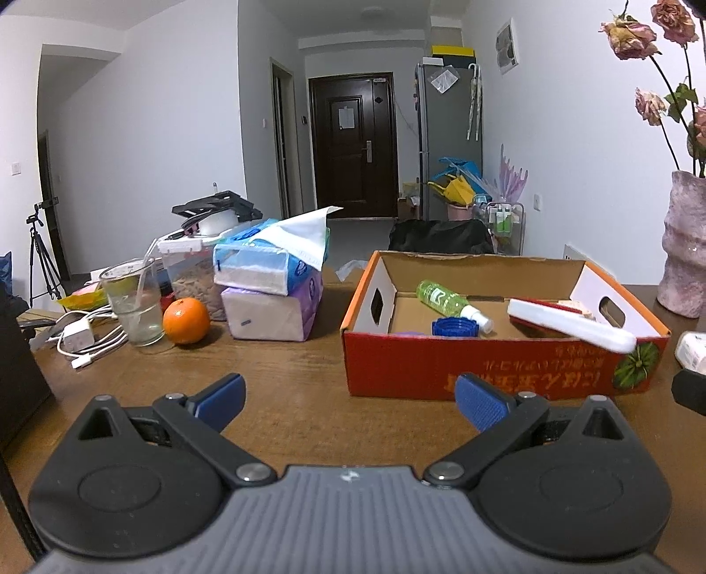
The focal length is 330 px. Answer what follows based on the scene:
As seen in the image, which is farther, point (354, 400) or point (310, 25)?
point (310, 25)

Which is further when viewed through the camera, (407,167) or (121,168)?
(407,167)

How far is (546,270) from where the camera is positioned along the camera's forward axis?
1.363ft

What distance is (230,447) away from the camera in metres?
0.068

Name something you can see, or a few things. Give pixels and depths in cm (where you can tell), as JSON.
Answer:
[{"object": "brown table", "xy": [283, 389], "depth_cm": 30.3}, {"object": "glass", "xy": [135, 309]}]

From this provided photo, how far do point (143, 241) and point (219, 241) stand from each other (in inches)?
117.25

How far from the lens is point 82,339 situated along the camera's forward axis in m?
0.356

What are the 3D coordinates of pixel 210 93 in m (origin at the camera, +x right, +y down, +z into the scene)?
(-1.134, -1.612, 2.111)

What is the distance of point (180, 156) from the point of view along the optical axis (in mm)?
2333

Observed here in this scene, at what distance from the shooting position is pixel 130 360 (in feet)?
1.142

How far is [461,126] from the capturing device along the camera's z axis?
246.7 cm

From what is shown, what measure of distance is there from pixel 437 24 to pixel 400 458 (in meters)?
3.849

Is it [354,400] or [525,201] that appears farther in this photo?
[525,201]

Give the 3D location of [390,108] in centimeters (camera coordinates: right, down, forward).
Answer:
(51.7, -248.9, 391.2)

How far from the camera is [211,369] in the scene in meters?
0.335

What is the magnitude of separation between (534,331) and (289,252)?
1.010 feet

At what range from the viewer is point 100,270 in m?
0.460

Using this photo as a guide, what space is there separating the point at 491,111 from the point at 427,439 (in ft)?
8.691
